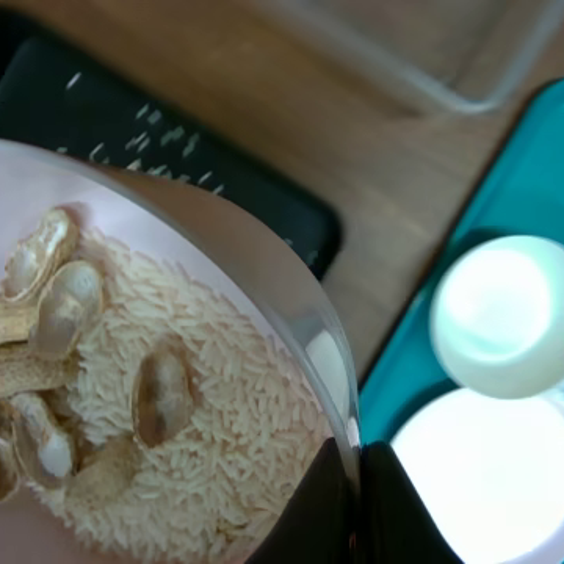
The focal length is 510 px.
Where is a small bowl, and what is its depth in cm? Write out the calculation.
Position in the image: (514, 303)
Edge pixels: (512, 237), (512, 398)
Apparent size = 398 - 237 = 161 px
Real size ~ 11.9 cm
Depth = focal length * real size / apparent size = 510 * 11.9 / 161 = 37.7 cm
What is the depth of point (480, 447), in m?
0.419
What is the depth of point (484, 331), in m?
0.388
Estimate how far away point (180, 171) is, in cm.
36.4
